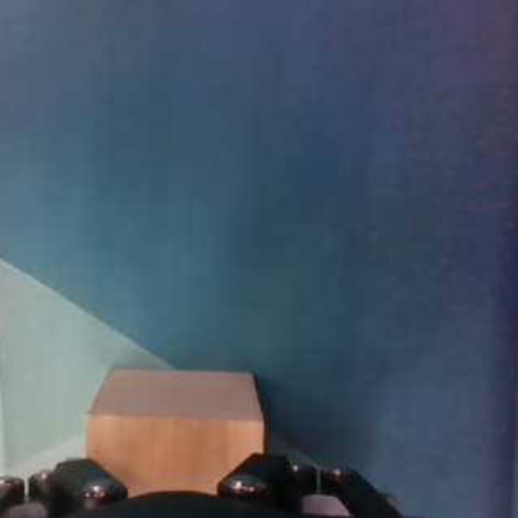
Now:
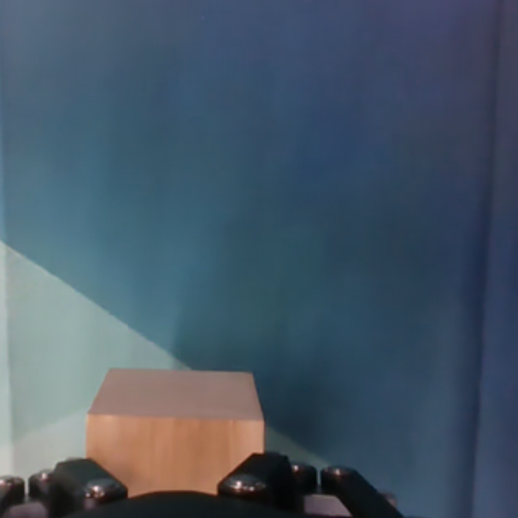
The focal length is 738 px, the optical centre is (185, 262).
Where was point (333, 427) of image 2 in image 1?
[354, 438]
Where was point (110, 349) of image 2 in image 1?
[109, 363]
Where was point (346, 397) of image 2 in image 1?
[367, 405]
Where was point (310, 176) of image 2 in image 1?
[320, 166]
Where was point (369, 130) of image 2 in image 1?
[383, 114]
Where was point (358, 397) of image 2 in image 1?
[380, 405]
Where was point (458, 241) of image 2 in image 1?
[482, 232]
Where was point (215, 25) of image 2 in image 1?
[212, 6]
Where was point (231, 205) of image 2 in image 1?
[236, 201]
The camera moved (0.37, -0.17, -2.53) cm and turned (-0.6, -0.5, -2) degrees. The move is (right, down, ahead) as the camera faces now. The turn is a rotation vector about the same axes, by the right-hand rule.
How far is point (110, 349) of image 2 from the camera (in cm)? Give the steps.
Same point in image 1: (109, 363)
Lens distortion: small
Corrected for the turn = (109, 363) rotated by (0.6, 0.5, 2) degrees = (112, 352)
Shift in y = 352 − 349 = 3 px, too small to triangulate
Estimated depth ≈ 32.2 cm
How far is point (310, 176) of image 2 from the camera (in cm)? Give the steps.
Same point in image 1: (320, 166)
Lens distortion: small
Corrected for the turn = (320, 166) rotated by (0.6, 0.5, 2) degrees = (330, 163)
Shift in x = 330 − 310 = 20 px
Pixels from centre = 330 − 185 = 145 px
Depth = (focal length × move right − pixels from centre × move ahead) / shift = (738 × 0.37 − 145 × (-2.53)) / 20 = (273.06 − (-366.85)) / 20 = 639.91 / 20 = 32.0 cm
